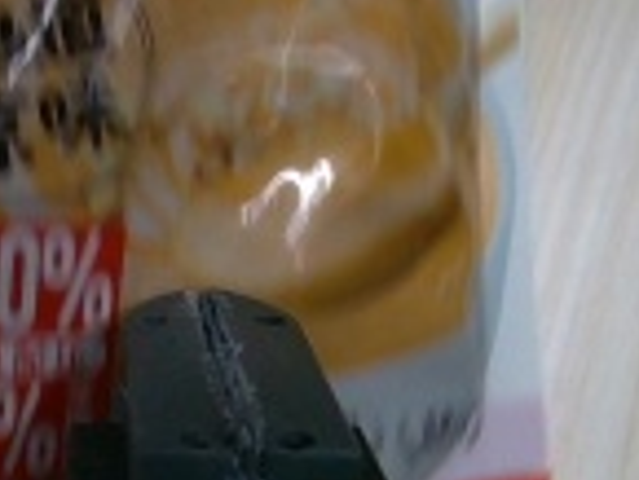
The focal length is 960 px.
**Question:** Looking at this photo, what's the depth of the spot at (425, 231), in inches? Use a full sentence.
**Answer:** Seen from the camera, the spot at (425, 231) lies at a depth of 5.0 in.

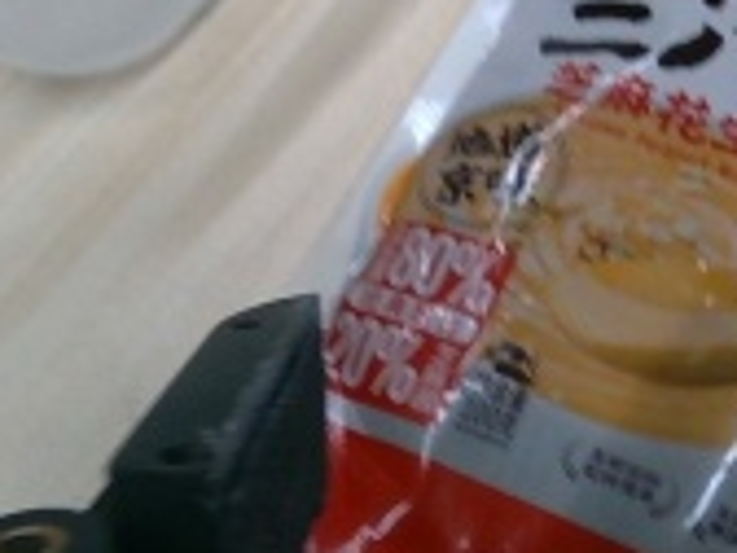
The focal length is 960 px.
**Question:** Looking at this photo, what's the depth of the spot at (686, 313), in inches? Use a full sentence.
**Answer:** Seen from the camera, the spot at (686, 313) lies at a depth of 5.4 in.

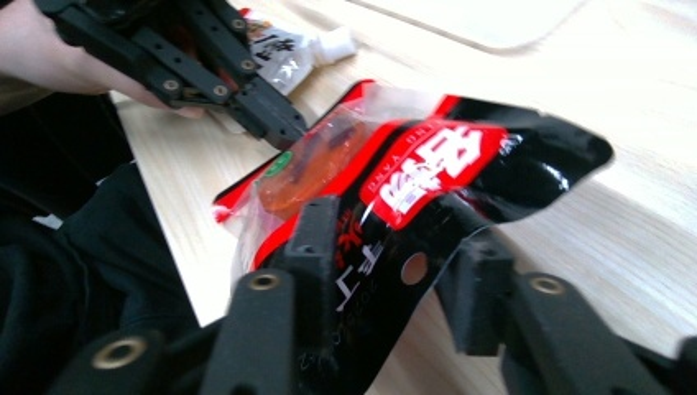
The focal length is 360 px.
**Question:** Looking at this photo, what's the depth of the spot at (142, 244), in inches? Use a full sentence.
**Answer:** Seen from the camera, the spot at (142, 244) lies at a depth of 12.7 in.

